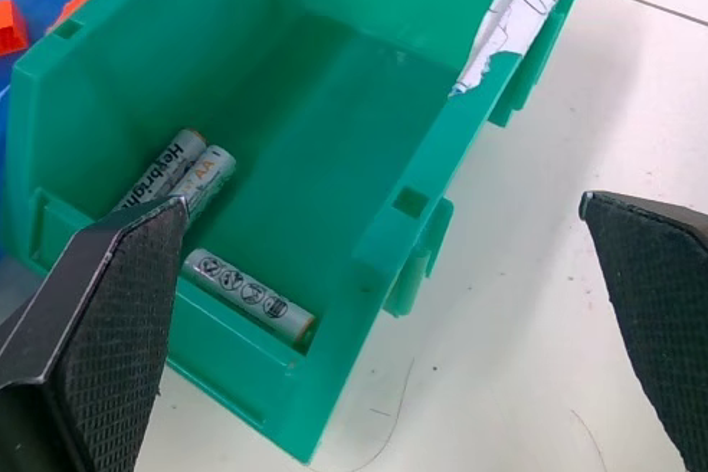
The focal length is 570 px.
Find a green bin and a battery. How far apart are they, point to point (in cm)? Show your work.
Green bin: at (300, 19), depth ~ 27.1 cm
Battery: at (210, 271), depth ~ 19.0 cm
Difference across the image ~ 11.1 cm
Depth difference = 27.1 - 19.0 = 8.1 cm
Straight-line distance = sqrt(difference across the image**2 + depth difference**2) = sqrt(11.1**2 + 8.1**2) = 13.7 cm
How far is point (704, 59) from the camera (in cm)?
25.2
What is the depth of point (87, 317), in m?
0.062
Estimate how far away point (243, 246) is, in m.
0.209
